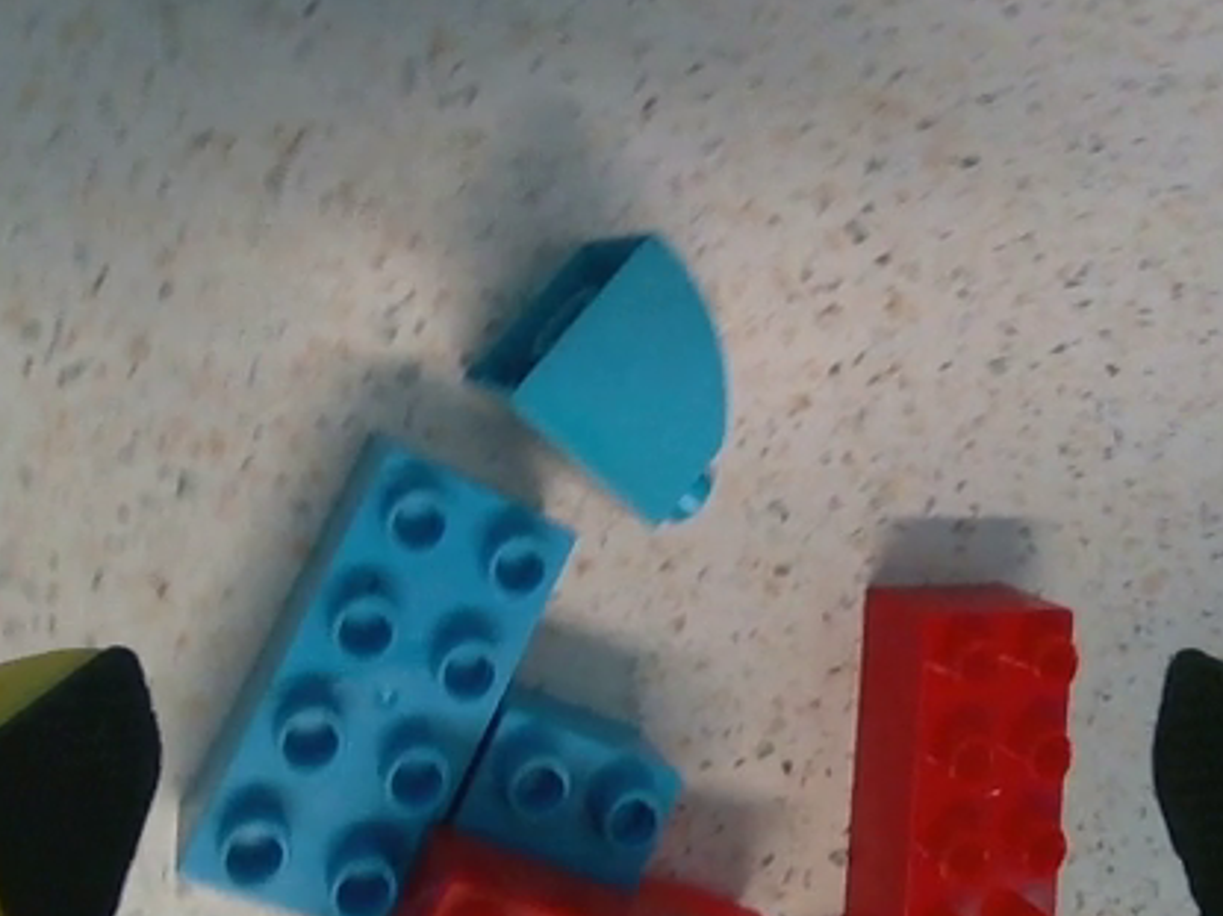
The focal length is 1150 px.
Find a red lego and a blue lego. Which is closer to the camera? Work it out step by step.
Red lego: at (965, 752), depth: about 19.3 cm
Blue lego: at (340, 752), depth: about 15.5 cm
Compare the depths: 15.5 < 19.3
Closer: blue lego
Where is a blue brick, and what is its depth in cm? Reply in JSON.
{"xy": [570, 787], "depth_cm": 16.7}
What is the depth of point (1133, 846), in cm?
23.0
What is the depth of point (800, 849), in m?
0.20
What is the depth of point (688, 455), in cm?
16.4
